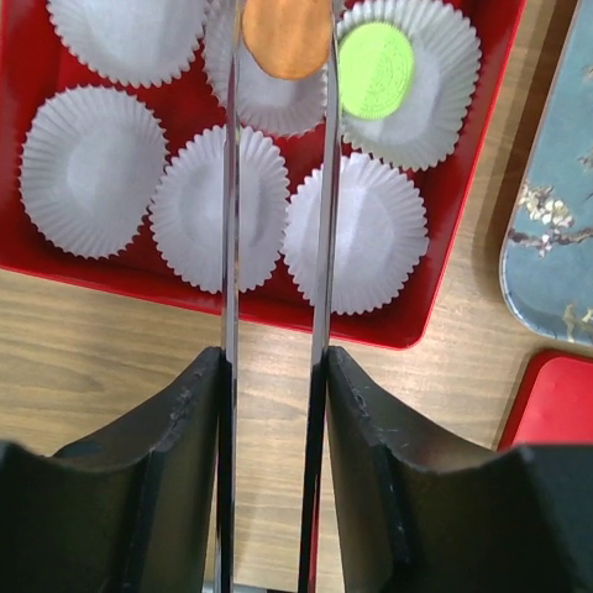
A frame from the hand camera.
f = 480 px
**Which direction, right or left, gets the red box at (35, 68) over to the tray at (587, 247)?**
right

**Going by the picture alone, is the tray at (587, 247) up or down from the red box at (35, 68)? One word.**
down

